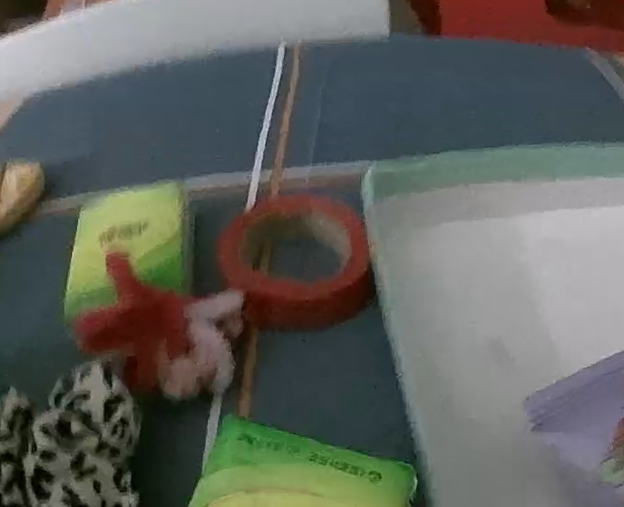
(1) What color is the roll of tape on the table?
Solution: Red
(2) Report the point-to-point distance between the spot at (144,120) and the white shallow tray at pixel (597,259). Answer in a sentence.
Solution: Taking depth into account, the spot at (144,120) and the white shallow tray at pixel (597,259) are 0.242 m apart.
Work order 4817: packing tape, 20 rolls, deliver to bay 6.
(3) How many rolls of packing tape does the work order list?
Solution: The work order lists 20 rolls of packing tape.
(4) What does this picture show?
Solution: It shows a slightly blurry view of a dark tabletop with a red tape roll, green and yellow packets, soft fabric items and a white tray with a green rim.
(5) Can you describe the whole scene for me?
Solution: A dark blue-grey surface with white and orange lines holds a red roll of tape, two green and yellow packets, and a fuzzy red and pale pink item. A black-and-white spotted fabric item sits at the lower left, and a white tray with a pale green rim is on the right with something purple inside it.
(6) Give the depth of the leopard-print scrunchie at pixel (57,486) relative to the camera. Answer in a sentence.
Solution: The distance from the camera to the leopard-print scrunchie at pixel (57,486) is 0.128 m.
